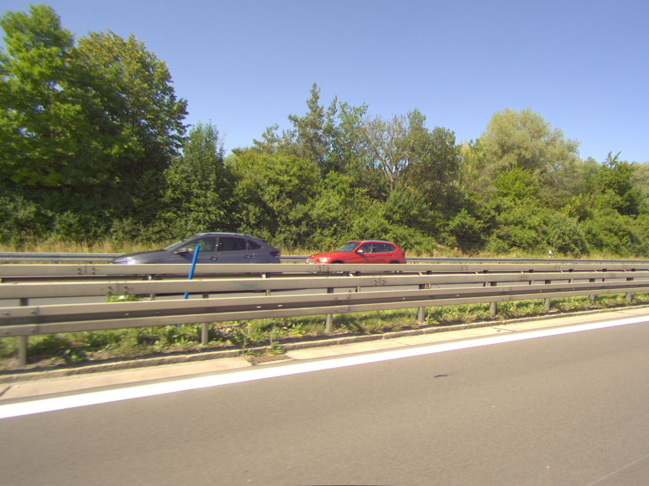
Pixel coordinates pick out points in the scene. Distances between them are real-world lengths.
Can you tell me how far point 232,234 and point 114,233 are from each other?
19.9 feet

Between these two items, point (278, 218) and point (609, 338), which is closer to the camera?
point (609, 338)

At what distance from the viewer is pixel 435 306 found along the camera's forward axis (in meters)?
8.01

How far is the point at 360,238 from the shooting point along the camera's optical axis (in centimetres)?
2816

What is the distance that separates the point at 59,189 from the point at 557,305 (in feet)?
74.7

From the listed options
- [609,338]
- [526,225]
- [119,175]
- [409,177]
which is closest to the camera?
[609,338]

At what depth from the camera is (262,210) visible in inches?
1006

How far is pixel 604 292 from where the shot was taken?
11295 mm

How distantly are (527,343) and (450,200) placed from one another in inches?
1209

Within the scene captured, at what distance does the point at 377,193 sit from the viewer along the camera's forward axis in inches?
1292

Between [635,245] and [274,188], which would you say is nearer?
[274,188]

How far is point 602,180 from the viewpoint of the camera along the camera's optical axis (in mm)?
53387

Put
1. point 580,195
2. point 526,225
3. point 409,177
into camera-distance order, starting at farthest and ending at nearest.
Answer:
point 580,195 > point 526,225 > point 409,177

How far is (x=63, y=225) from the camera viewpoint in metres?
20.3

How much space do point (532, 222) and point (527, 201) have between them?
4.07m

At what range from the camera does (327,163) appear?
109 ft

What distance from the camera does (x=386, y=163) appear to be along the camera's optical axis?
32503mm

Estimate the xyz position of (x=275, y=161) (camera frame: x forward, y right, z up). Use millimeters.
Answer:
(26861, -3215, 5184)

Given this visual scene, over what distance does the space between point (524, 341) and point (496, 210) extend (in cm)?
3372

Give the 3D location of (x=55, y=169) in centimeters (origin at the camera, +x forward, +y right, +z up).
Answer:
(2057, -1322, 346)

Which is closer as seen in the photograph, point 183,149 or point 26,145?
point 26,145

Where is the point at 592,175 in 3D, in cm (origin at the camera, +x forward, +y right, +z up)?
(5035, 3505, 851)

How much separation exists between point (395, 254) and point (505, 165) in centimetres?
3750
